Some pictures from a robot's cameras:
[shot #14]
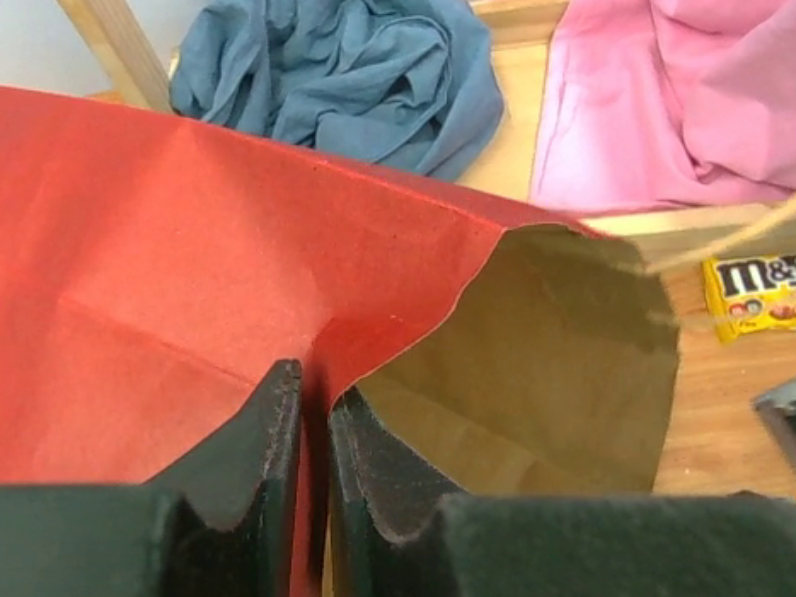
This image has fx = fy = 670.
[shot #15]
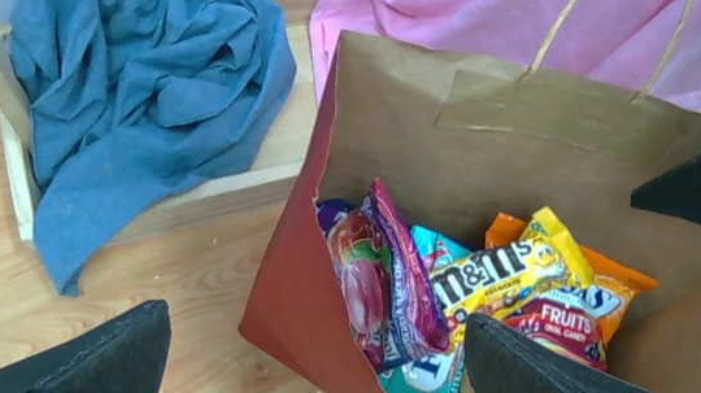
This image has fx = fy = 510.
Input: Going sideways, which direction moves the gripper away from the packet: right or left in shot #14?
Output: Left.
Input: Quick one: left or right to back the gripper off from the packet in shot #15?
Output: Left.
